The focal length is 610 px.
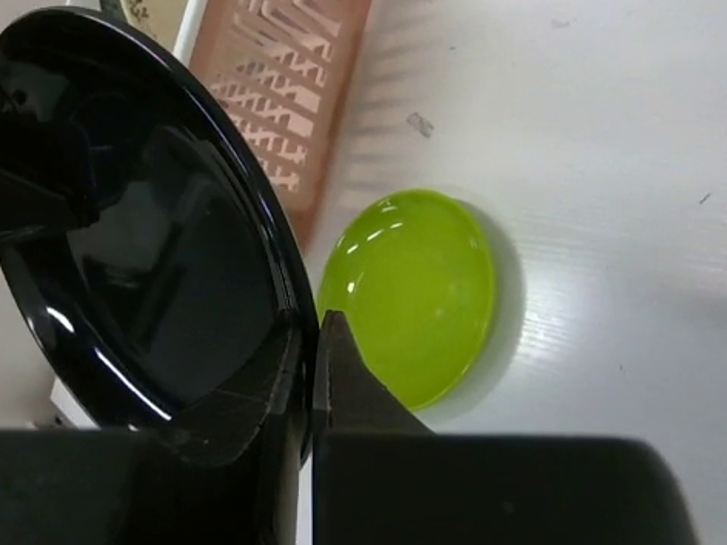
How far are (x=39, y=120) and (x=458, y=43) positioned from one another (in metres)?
0.325

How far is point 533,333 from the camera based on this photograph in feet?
1.138

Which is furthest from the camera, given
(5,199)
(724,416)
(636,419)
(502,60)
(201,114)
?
(502,60)

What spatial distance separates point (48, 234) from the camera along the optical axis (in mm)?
200

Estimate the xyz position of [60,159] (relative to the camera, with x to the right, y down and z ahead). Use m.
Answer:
(-0.099, -0.037, 0.192)

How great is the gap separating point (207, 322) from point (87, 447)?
0.162 m

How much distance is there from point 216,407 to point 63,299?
166 millimetres

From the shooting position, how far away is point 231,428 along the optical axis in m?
0.077

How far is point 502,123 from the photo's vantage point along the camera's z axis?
1.289ft

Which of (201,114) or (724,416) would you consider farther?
(724,416)

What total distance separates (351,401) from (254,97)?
0.369 meters

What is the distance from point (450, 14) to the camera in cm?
44.5

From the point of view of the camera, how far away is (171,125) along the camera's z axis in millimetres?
166

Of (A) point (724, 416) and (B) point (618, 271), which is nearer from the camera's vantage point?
(A) point (724, 416)

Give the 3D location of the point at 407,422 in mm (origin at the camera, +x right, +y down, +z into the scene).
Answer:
(6, 20, 80)

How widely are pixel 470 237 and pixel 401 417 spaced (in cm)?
30.3

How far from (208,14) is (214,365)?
0.886ft

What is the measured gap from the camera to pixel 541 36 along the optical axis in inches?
15.18

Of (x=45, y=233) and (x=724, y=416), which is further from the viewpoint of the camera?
(x=724, y=416)

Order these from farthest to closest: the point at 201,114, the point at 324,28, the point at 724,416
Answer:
the point at 324,28
the point at 724,416
the point at 201,114

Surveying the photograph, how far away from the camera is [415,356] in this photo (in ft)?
1.286

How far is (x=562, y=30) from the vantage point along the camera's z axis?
1.232 feet

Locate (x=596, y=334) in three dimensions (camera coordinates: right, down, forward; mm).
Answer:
(122, 32, 322)
